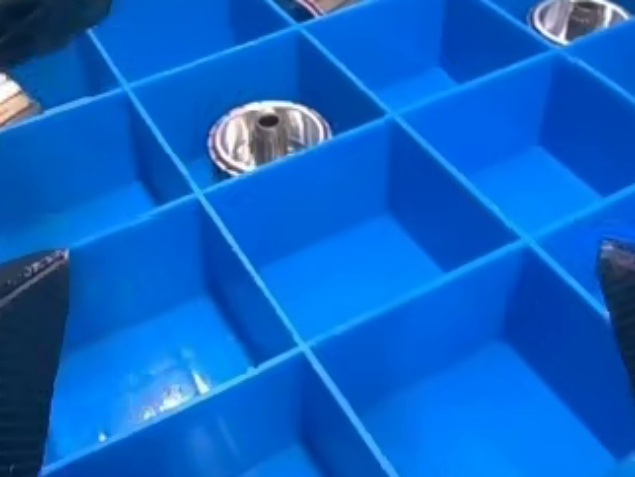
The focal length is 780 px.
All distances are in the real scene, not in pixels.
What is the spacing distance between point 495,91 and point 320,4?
68mm

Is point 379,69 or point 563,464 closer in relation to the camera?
point 563,464

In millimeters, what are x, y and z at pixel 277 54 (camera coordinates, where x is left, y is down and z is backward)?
(12, -56, -233)

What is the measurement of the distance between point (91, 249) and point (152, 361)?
0.04 meters

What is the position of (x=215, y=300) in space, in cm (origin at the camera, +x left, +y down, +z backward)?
(2.7, 1.6, -20.7)

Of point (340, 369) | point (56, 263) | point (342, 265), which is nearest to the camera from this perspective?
point (56, 263)

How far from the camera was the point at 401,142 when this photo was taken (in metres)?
0.21

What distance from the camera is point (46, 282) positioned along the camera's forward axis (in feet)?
0.30

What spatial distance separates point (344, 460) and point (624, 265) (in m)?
0.08

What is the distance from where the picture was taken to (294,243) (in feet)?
0.72

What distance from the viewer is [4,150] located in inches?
7.97

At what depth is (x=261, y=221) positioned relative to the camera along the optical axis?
206mm

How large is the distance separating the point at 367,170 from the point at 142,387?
8.3 centimetres

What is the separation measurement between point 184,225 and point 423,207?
0.212 feet

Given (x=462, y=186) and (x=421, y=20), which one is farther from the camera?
(x=421, y=20)

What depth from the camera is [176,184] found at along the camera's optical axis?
0.672ft

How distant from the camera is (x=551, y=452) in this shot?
185 mm

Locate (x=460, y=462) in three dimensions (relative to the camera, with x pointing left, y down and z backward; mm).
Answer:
(-32, 51, -184)

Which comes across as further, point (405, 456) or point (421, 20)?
point (421, 20)

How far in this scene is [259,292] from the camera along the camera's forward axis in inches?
6.93

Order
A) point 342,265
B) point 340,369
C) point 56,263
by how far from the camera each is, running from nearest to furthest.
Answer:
point 56,263 < point 340,369 < point 342,265

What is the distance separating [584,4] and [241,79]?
119mm

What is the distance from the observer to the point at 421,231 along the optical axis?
0.715 feet
